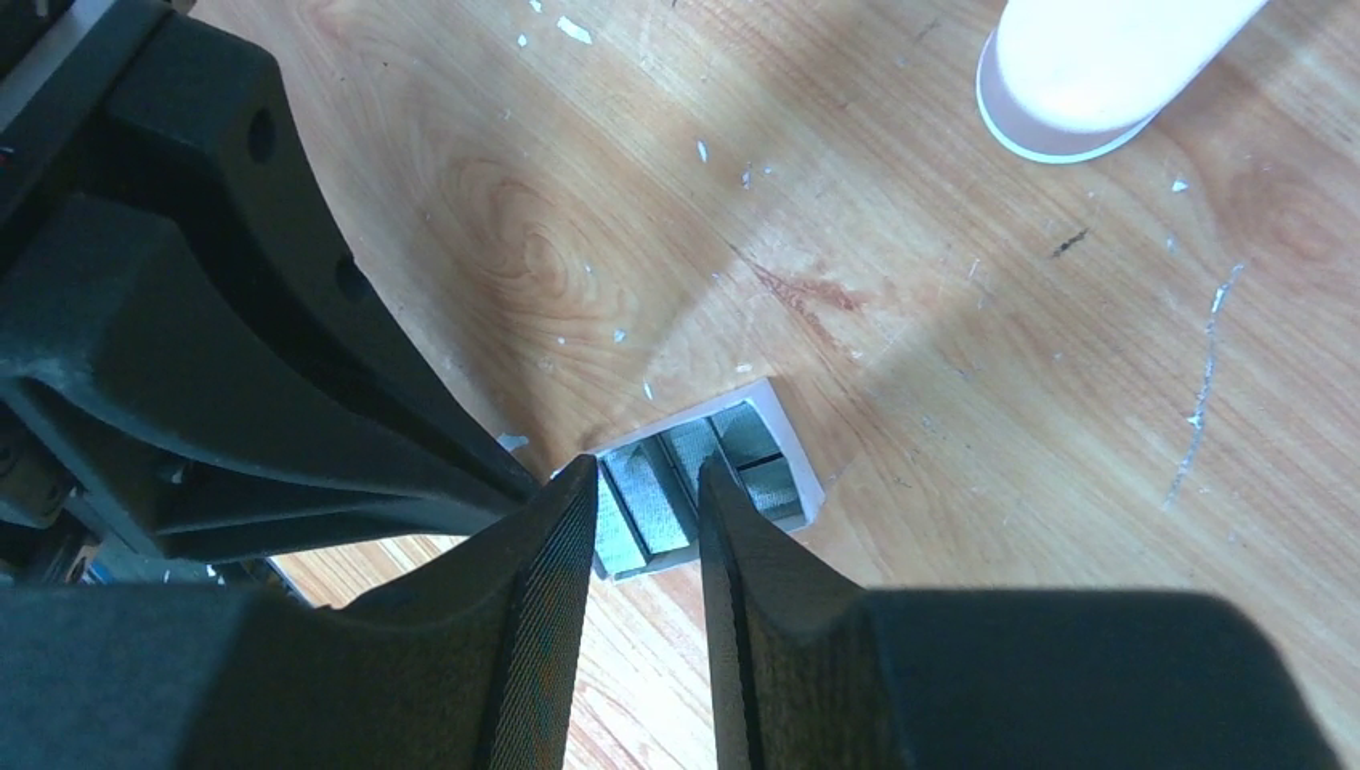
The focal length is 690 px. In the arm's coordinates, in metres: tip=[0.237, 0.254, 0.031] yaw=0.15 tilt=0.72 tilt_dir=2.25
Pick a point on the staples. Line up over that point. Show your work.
Staples: pixel (663, 486)
Spot straight below the gripper: (653, 465)
Gap right in the image ≈ 0.002 m
Gap up in the image ≈ -0.004 m
Image right, in the arm's axes = (cos(yaw), sin(yaw)) = (cos(0.15), sin(0.15)) = (0.989, 0.149)
Image up, in the arm's axes = (-sin(yaw), cos(yaw)) = (-0.149, 0.989)
Move = gap right · image right + gap up · image up = 0.002 · (0.989, 0.149) + (-0.004) · (-0.149, 0.989) = (0.003, -0.004) m
Target = tip + move = (0.237, 0.254) + (0.003, -0.004) = (0.240, 0.250) m
Distance to move = √(0.003² + (-0.004)²) = 0.005 m
Lined up before moving (within 0.02 m)? 0.005 < 0.02, so yes
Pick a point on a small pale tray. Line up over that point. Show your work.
Small pale tray: pixel (789, 430)
Spot straight below the gripper: (653, 465)
Gap right in the image ≈ 0.028 m
Gap up in the image ≈ 0.009 m
Image right, in the arm's axes = (cos(yaw), sin(yaw)) = (cos(0.15), sin(0.15)) = (0.989, 0.149)
Image up, in the arm's axes = (-sin(yaw), cos(yaw)) = (-0.149, 0.989)
Move = gap right · image right + gap up · image up = 0.028 · (0.989, 0.149) + 0.009 · (-0.149, 0.989) = (0.026, 0.013) m
Target = tip + move = (0.237, 0.254) + (0.026, 0.013) = (0.263, 0.267) m
Distance to move = √(0.026² + 0.013²) = 0.029 m
Lined up before moving (within 0.02 m)? 0.029 ≥ 0.02, so no
